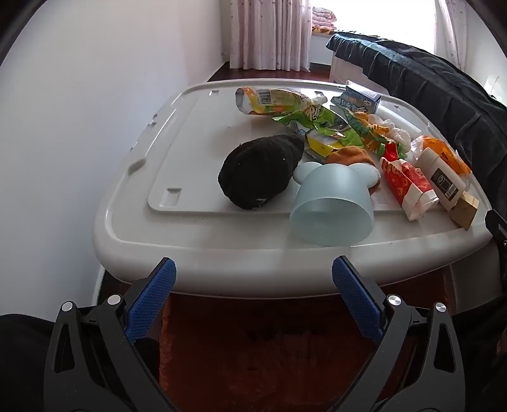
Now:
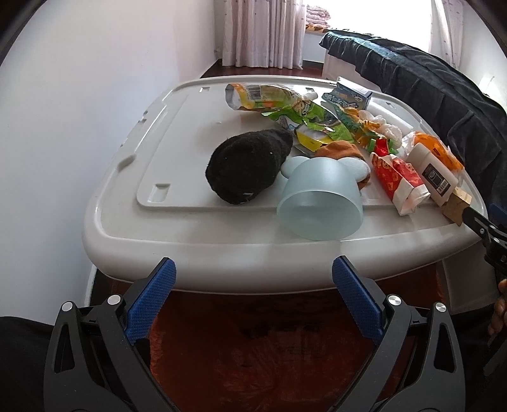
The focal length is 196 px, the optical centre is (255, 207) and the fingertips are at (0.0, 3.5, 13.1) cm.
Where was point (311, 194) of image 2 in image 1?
[323, 200]
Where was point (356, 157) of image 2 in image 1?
[366, 162]
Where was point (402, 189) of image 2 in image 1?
[411, 194]
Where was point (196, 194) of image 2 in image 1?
[209, 199]
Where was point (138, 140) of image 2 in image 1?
[148, 144]
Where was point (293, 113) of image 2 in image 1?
[304, 117]
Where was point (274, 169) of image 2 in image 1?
[286, 174]
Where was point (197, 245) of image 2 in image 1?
[208, 249]
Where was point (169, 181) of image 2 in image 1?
[181, 185]
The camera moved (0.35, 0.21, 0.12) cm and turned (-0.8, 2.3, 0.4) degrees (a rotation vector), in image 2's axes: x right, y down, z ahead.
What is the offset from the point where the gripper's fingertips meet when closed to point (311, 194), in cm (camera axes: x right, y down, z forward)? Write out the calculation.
Same point in image 1: (323, 200)
Lens distortion: small
Corrected for the turn = (323, 200) rotated by (0.8, -2.3, -0.4) degrees = (314, 197)
Disparity in x = 314 - 311 = 3 px, too small to triangulate
Estimated depth ≈ 18.0 cm
Right of the camera ≈ 5.3 cm
Down from the camera ≈ -1.2 cm
From the fingertips = (right, down, depth) - fingertips = (5.3, -1.2, 18.0) - (0.0, 3.5, 13.1) = (5.3, -4.7, 4.9) cm
Is that point where the fingertips would close? no
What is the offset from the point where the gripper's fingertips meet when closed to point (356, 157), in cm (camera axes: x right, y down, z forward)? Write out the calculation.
Same point in image 1: (366, 162)
Lens distortion: too large to triangulate
Estimated depth ≈ 16.8 cm
Right of the camera ≈ 9.9 cm
Down from the camera ≈ -4.9 cm
From the fingertips = (right, down, depth) - fingertips = (9.9, -4.9, 16.8) - (0.0, 3.5, 13.1) = (9.9, -8.4, 3.7) cm
Is that point where the fingertips would close? no
